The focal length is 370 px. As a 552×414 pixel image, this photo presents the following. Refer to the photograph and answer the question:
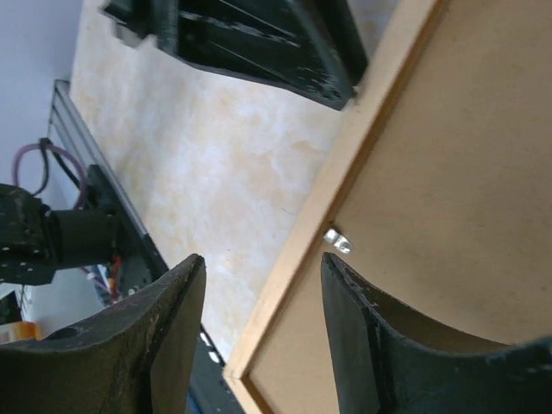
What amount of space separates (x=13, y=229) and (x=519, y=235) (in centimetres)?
36.5

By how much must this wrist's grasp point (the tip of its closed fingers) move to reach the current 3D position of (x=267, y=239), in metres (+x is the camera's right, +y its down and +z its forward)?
(0.000, 0.000, 0.097)

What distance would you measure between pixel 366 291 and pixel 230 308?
19.4 cm

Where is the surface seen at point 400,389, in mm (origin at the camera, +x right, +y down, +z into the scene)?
(21, 31, 62)

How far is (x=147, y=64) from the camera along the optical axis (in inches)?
14.01

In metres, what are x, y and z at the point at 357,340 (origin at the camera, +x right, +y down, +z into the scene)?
(0.020, 0.033, 0.091)

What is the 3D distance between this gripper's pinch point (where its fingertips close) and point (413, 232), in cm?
6.8

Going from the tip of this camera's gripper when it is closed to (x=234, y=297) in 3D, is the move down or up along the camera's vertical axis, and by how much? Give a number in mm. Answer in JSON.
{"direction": "down", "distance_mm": 46}

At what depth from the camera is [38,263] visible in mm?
334

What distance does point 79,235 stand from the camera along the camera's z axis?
14.67 inches

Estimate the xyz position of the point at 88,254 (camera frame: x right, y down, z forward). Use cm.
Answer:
(-19.3, 4.8, 38.0)

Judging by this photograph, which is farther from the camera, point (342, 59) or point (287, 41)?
point (342, 59)

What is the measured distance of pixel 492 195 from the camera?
140mm

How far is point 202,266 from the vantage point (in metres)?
0.139

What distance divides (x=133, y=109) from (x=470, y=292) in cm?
35.3

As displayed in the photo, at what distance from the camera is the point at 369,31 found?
18.5cm

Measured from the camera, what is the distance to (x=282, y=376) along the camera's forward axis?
225 millimetres

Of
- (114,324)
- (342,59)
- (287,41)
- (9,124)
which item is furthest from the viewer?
(9,124)

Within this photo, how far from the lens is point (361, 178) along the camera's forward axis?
18.1cm

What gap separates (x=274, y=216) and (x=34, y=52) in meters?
0.507

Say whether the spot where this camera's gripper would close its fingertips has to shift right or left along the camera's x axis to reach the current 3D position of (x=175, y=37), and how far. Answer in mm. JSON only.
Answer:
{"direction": "left", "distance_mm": 35}

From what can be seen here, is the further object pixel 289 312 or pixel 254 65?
pixel 289 312

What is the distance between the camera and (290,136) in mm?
227

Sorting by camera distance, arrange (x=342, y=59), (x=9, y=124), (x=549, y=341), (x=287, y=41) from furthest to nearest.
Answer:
(x=9, y=124), (x=342, y=59), (x=287, y=41), (x=549, y=341)

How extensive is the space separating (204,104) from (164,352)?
0.762 feet

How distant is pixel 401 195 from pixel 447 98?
0.044 m

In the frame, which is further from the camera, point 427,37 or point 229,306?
point 229,306
